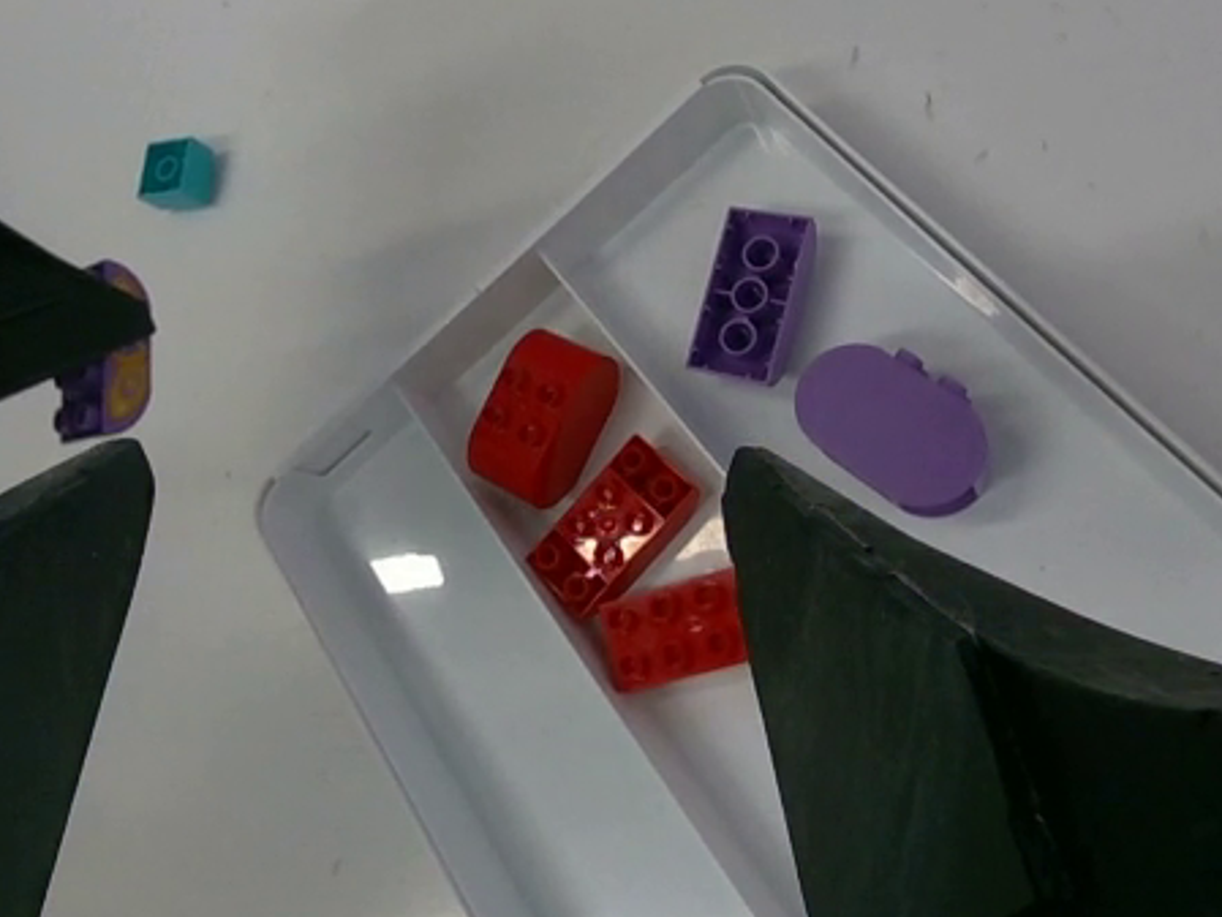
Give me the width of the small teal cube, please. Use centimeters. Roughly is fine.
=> 4 centimetres
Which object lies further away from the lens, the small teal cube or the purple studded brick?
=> The small teal cube
